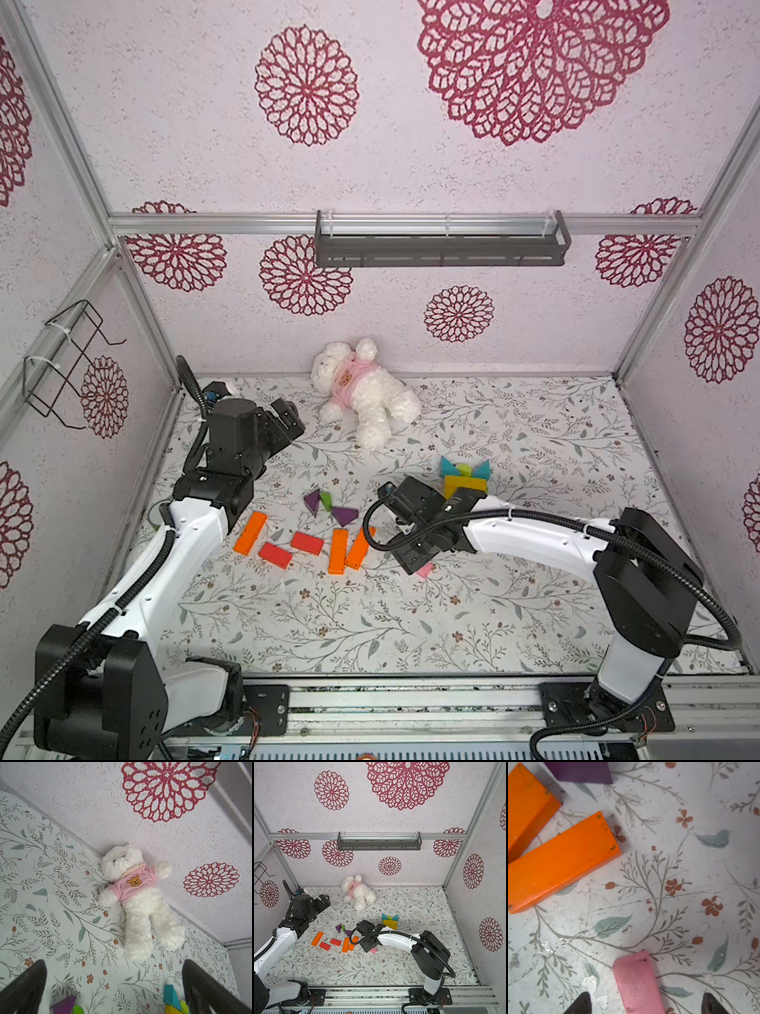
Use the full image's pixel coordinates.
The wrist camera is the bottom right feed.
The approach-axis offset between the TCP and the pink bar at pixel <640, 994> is 24 millimeters.
